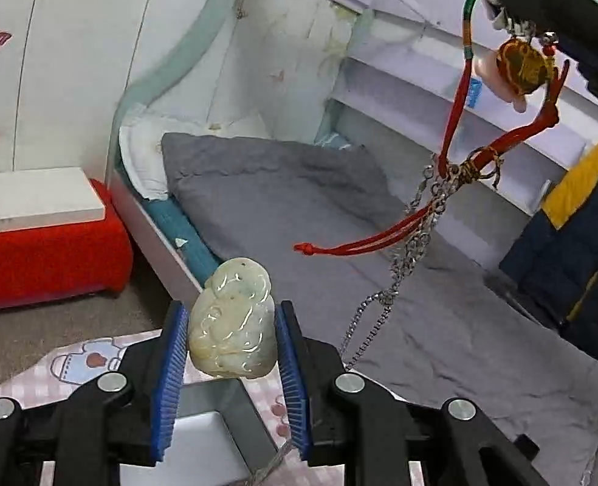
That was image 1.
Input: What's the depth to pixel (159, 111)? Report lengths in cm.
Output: Roughly 131.0 centimetres
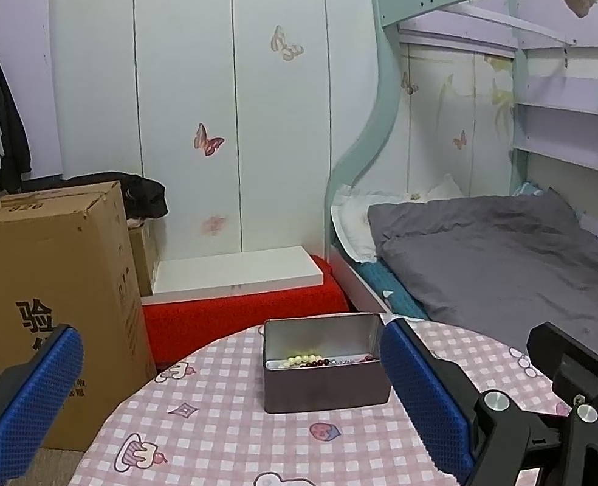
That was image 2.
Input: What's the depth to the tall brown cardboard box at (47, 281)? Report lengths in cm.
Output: Roughly 76.3 centimetres
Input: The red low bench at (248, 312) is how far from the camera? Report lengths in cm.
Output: Roughly 133.2 centimetres
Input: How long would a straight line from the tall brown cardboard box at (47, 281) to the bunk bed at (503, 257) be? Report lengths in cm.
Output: Roughly 139.6 centimetres
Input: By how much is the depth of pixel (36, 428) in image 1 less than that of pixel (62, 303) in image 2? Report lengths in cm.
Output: 73.6 centimetres
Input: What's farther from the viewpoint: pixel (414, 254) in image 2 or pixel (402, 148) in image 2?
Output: Pixel (402, 148) in image 2
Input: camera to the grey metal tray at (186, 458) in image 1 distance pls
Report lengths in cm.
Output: Roughly 28.4 centimetres
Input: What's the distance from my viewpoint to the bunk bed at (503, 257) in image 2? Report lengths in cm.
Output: Roughly 118.9 centimetres
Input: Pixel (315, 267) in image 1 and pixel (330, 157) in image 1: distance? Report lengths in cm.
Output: Roughly 72.5 centimetres
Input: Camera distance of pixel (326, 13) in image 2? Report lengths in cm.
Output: Roughly 136.7 centimetres
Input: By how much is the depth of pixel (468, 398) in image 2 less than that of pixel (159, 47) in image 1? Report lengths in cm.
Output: 108.1 centimetres
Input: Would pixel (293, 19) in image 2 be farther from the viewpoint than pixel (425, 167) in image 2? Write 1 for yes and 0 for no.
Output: 0
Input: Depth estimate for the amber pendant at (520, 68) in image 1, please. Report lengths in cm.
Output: Roughly 10.0 centimetres
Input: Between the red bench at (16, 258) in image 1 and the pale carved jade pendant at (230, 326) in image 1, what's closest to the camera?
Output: The pale carved jade pendant
